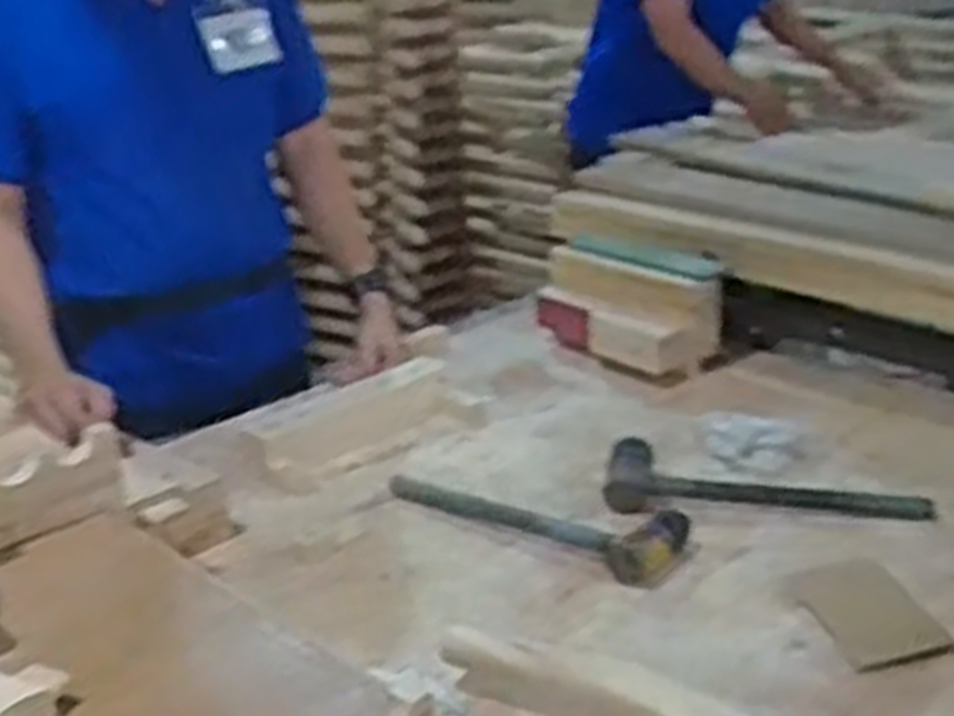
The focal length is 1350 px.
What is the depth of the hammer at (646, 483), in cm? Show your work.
Edge pixels: (603, 496), (934, 502)
True size across the view ≈ 34.8 cm
Apparent size = √((934 - 603)² + (502 - 496)²) = 331 px
Distance from the camera = focal length × true size / apparent size = 1350 × 34.8 / 331 = 141.9 cm
